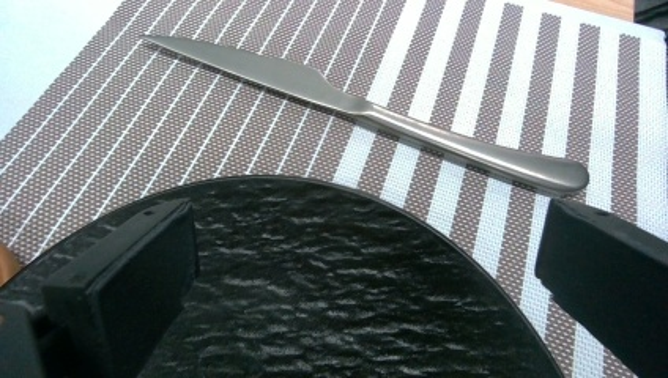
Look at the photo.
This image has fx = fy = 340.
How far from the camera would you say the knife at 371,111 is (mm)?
Looks like 166 millimeters.
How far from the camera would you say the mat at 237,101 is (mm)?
Looks like 172 millimeters.
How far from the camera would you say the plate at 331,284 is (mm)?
Looks like 124 millimeters.
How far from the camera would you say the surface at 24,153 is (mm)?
Looks like 156 millimeters.
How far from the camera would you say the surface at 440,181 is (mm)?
Looks like 158 millimeters.
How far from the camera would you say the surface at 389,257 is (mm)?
Looks like 124 millimeters.
